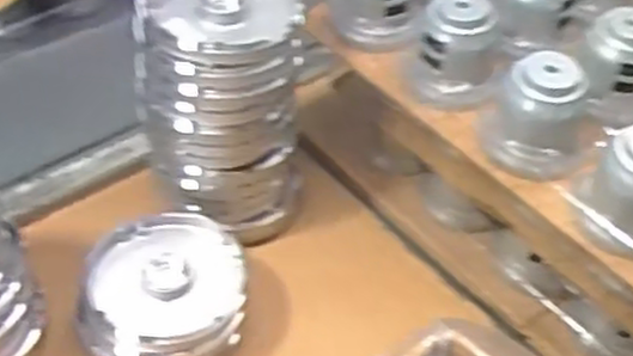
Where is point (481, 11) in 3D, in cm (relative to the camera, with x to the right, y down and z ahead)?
(14.5, -14.7, 76.1)

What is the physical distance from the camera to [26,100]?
1053 mm

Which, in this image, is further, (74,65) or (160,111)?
(74,65)

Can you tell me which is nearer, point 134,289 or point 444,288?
point 134,289

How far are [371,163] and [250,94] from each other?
24.2 centimetres

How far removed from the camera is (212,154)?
0.793 metres

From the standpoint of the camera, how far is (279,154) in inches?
33.48

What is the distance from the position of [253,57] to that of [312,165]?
24.0 cm

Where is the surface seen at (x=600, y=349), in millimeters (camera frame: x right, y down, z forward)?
(265, 161, 808)

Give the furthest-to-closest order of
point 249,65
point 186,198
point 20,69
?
1. point 20,69
2. point 186,198
3. point 249,65

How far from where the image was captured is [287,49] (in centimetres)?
76.1

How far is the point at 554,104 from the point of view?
70.0 centimetres

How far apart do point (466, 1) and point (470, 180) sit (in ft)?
0.570

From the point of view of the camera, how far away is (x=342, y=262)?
902 millimetres

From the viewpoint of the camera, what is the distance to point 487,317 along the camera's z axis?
0.862m

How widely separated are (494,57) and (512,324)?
261 millimetres

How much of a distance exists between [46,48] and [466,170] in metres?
0.523

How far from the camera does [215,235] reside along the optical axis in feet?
2.704

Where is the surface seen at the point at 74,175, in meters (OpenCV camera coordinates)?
(-0.248, -0.003, 0.924)

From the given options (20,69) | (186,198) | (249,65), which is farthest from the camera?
(20,69)

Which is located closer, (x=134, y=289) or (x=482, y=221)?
(x=134, y=289)

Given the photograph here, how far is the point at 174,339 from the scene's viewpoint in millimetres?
737

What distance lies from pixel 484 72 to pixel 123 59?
1.488 feet
